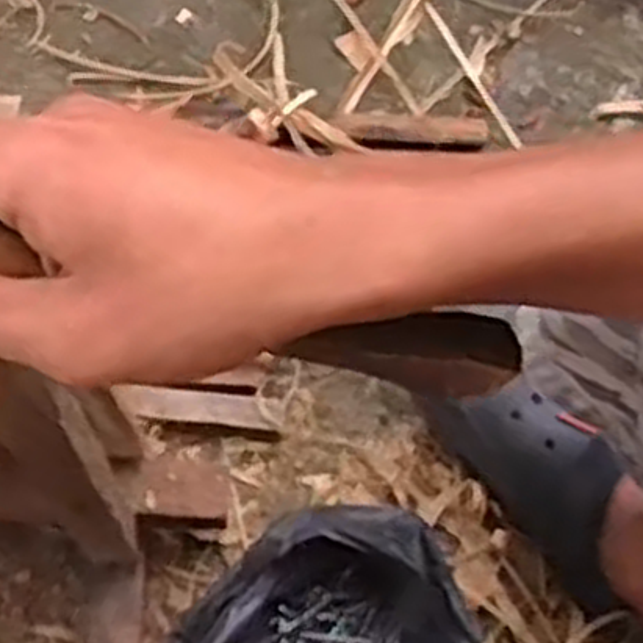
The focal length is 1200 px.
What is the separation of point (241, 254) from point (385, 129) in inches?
25.68

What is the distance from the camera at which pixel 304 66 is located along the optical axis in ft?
3.251

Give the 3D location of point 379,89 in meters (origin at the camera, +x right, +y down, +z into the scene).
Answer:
(0.048, -0.192, 0.987)

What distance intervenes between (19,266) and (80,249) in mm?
36

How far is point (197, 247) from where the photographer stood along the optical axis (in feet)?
0.941

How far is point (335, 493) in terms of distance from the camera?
0.856 metres

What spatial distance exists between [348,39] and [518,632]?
48.7 centimetres

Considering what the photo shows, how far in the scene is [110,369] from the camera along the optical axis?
28.9 centimetres

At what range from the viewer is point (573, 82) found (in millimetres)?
996

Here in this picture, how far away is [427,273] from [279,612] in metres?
0.554

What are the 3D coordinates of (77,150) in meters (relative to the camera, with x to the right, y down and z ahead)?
(-0.059, -0.042, 0.287)

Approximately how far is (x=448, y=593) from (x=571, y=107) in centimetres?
42.5

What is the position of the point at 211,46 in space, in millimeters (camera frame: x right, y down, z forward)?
(-91, -231, 987)

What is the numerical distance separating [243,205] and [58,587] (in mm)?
596

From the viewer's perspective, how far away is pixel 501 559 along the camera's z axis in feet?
2.743

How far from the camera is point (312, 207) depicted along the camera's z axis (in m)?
0.296

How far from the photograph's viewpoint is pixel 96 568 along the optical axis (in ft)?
2.679

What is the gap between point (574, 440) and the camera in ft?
2.556
